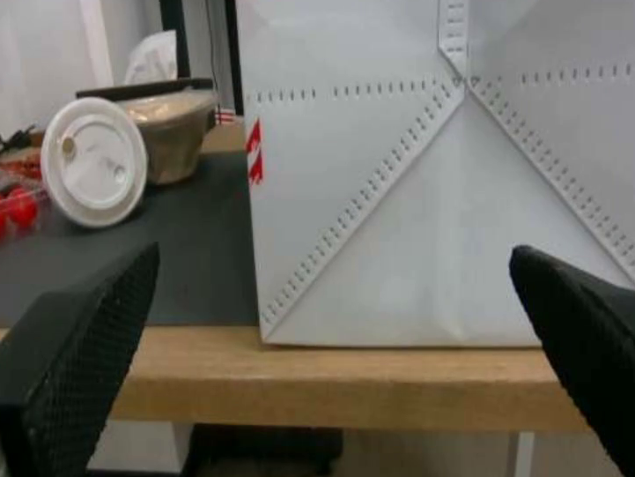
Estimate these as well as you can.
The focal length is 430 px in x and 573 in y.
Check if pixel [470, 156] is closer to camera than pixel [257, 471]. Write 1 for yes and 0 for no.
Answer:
1
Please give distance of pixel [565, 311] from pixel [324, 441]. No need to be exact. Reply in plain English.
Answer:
~43 in
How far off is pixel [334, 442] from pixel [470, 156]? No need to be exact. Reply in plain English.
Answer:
About 41 in, straight-line.
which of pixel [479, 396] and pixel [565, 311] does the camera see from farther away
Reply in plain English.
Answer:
I think pixel [479, 396].
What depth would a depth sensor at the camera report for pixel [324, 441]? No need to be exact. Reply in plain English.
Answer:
Maybe 44 in.
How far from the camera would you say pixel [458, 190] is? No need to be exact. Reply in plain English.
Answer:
About 7 in from the camera.
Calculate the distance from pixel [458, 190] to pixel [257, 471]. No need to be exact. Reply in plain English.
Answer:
44 in
